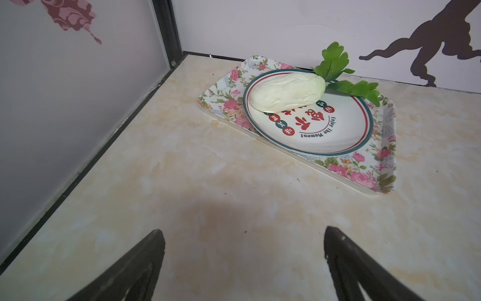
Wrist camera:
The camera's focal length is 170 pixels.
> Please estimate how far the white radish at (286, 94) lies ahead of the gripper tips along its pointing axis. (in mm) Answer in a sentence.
Along where the gripper points, the separation between its tips and the white radish at (286, 94) is 186 mm.
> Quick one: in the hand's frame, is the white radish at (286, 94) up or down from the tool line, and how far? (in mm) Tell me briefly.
The gripper should go 38 mm up.
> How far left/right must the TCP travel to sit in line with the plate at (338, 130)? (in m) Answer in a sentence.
The left/right displacement of the plate at (338, 130) relative to the tool tip is 0.143 m to the right.
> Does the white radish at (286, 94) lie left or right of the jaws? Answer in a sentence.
Measured against the claw, the white radish at (286, 94) lies right.
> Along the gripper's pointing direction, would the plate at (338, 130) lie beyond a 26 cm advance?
no
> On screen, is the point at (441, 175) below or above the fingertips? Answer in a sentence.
In the 2D image, the point at (441, 175) is above the fingertips.
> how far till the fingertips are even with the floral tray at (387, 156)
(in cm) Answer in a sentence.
The along-axis distance from the fingertips to the floral tray at (387, 156) works out to 13.5 cm.
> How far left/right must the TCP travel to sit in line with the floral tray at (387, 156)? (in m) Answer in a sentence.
Lining my fingers up with the floral tray at (387, 156) takes a sideways move of 0.198 m to the right.
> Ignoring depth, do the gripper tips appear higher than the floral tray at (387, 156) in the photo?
No.
